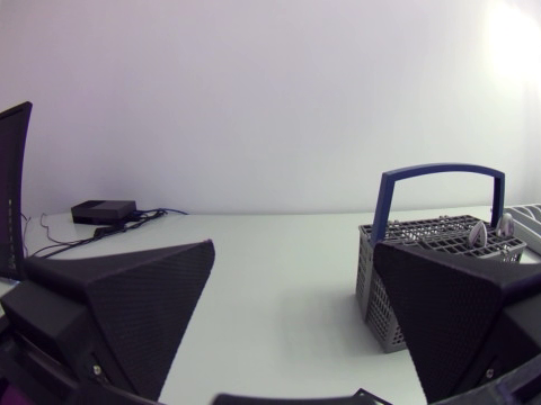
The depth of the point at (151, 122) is 30.3 inches.
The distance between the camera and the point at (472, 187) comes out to 29.6 inches.
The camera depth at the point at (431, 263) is 2.4 inches.
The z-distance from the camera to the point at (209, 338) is 11.8 inches.
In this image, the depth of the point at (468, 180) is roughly 29.3 inches.
